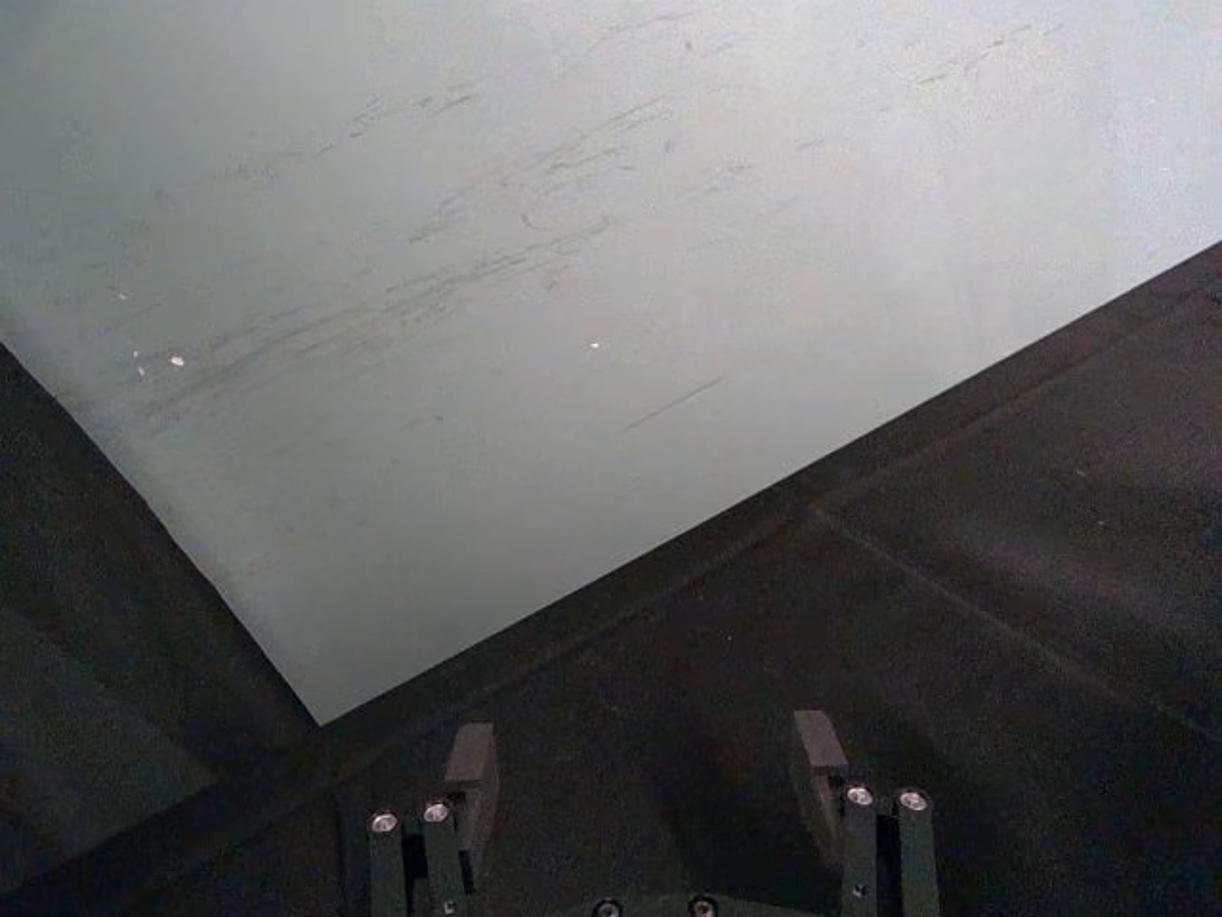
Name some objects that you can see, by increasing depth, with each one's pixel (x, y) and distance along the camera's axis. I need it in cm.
1. black fabric cloth: [1001, 598]; 32.7 cm
2. black fabric cloth: [130, 686]; 56.4 cm

